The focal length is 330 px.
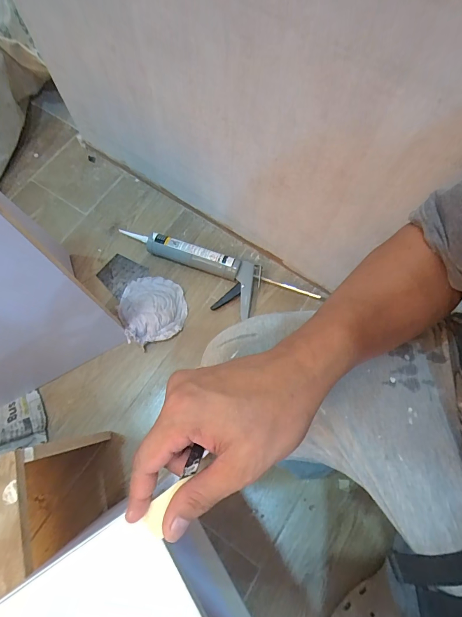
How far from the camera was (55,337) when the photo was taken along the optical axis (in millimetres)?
598

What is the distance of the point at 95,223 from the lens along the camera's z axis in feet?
2.871

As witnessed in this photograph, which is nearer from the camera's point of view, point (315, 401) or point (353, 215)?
point (315, 401)

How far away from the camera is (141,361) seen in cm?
77.0

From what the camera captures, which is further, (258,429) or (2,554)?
(2,554)

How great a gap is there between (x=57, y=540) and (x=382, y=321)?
30.99 inches

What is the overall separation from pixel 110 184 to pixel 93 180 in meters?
0.045

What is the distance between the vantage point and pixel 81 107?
78.0 cm

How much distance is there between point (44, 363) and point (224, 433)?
0.614 meters

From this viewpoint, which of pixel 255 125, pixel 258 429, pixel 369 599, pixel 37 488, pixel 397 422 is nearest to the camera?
pixel 258 429

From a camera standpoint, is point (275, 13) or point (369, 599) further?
point (369, 599)

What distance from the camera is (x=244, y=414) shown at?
0.659ft

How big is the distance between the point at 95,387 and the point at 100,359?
6.4 centimetres

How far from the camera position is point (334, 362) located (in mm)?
230

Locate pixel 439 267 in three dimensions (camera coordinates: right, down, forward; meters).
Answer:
(0.186, -0.037, 0.293)

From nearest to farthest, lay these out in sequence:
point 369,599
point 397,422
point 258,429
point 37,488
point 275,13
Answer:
point 258,429 → point 397,422 → point 275,13 → point 369,599 → point 37,488

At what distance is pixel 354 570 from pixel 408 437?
532 millimetres

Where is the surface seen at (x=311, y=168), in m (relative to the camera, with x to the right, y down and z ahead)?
(0.129, -0.223, 0.524)

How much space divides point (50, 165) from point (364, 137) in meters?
0.870

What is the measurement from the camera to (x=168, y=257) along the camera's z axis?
82.3 cm

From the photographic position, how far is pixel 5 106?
0.828m

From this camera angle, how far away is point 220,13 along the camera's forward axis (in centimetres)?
38.5

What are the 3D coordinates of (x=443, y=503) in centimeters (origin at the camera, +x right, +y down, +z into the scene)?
(18.8, 17.2, 29.1)
